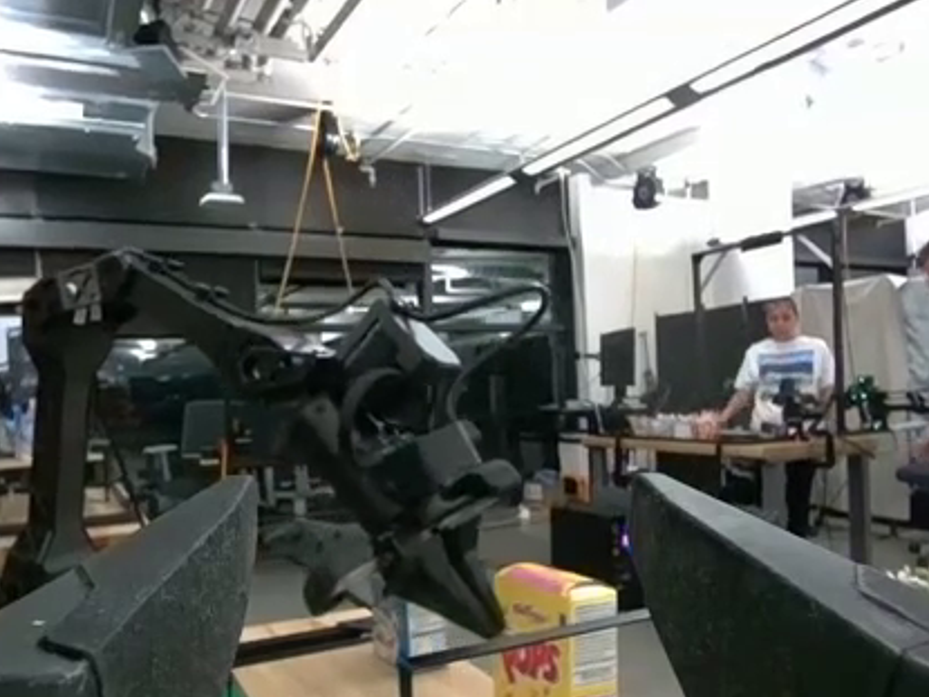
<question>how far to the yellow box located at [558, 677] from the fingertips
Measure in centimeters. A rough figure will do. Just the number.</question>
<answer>37</answer>
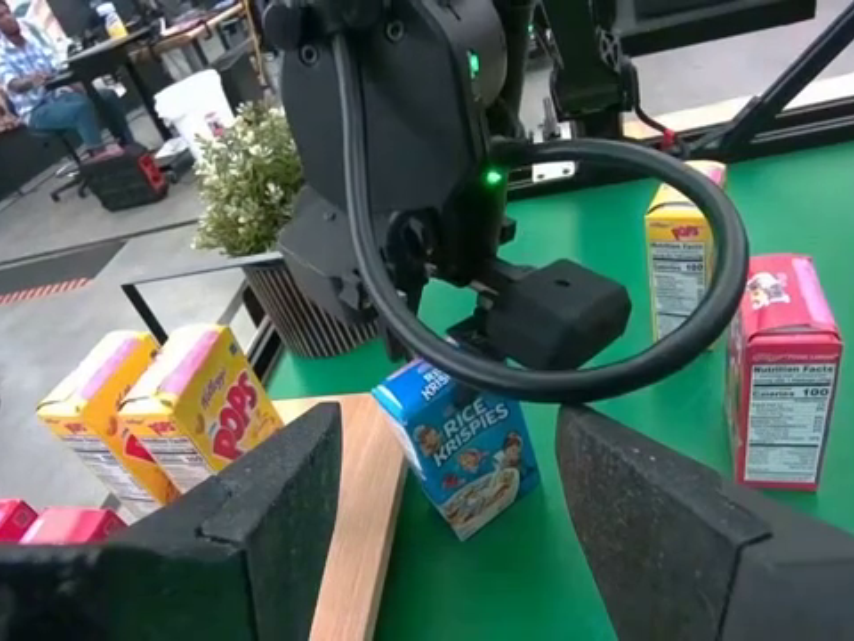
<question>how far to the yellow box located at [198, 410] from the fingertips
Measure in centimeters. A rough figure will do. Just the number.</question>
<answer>26</answer>
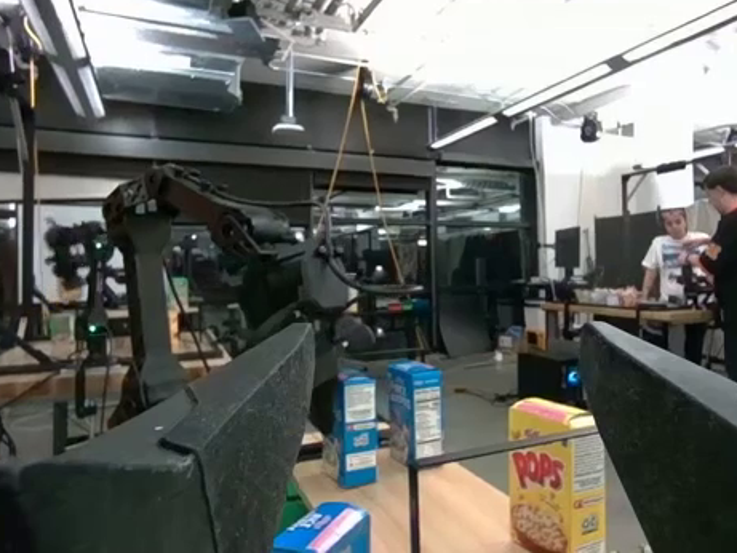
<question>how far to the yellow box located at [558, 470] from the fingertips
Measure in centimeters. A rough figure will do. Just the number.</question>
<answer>37</answer>
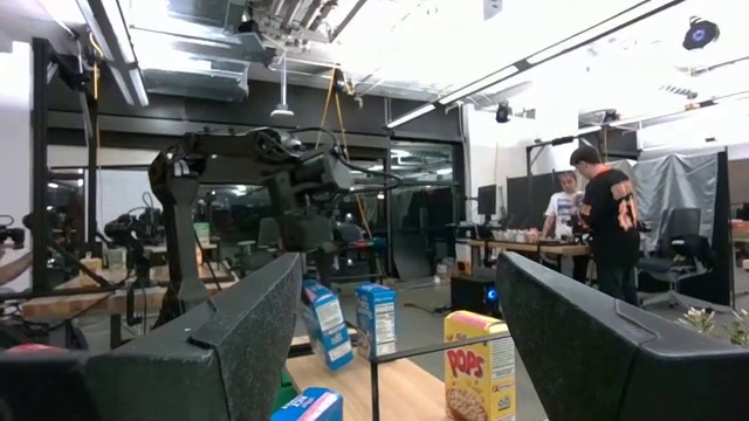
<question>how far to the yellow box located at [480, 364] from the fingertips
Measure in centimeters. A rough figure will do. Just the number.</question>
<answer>38</answer>
